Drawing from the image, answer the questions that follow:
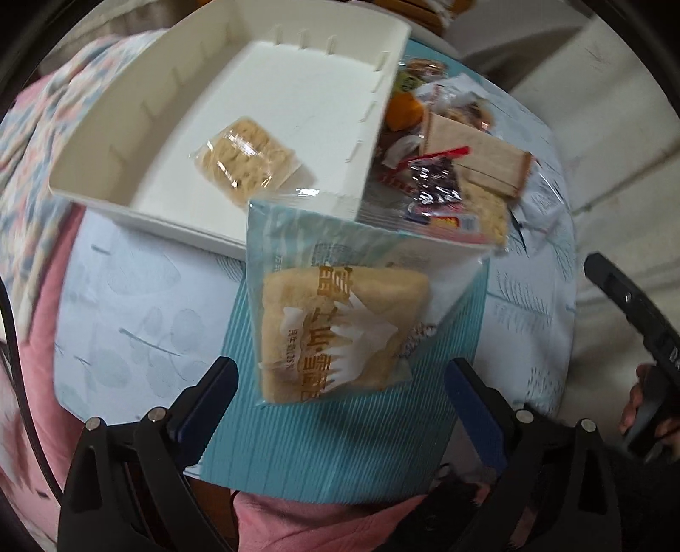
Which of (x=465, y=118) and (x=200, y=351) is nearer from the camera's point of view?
(x=200, y=351)

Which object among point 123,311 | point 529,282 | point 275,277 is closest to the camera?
point 275,277

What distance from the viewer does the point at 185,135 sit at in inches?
7.72

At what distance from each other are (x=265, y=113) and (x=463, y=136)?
0.195 metres

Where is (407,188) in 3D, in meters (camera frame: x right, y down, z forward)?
(0.060, -0.084, 0.206)

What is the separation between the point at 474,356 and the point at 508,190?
0.567ft

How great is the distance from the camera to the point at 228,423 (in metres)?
0.180

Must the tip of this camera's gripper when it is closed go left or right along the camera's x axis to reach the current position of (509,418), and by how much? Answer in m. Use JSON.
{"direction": "right", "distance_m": 0.055}

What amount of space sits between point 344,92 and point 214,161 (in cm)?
17.5

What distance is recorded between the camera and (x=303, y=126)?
22.2 centimetres

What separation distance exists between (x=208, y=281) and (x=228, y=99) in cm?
19.9

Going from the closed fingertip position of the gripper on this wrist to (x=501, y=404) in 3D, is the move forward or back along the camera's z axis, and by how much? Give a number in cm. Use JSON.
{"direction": "back", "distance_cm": 6.1}

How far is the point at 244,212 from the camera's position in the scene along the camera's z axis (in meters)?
0.201

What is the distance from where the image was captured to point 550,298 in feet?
0.891

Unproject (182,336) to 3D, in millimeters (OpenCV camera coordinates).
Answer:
(-123, 39, 181)

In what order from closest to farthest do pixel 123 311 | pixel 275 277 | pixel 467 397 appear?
pixel 467 397, pixel 275 277, pixel 123 311

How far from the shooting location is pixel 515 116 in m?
0.319

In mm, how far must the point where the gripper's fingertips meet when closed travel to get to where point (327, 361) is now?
7

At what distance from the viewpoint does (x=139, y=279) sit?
0.177 meters

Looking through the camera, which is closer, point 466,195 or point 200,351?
point 200,351

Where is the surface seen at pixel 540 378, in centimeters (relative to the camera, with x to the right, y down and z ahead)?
(27.0, 12.0, 25.4)

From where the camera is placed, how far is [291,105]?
22.3 centimetres

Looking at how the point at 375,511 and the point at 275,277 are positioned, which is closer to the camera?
the point at 275,277

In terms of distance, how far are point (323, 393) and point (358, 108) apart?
0.276 metres

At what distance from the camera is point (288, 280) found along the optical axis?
0.107 meters

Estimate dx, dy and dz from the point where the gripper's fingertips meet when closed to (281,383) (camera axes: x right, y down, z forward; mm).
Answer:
(-30, 18, 4)

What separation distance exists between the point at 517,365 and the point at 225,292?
0.317m
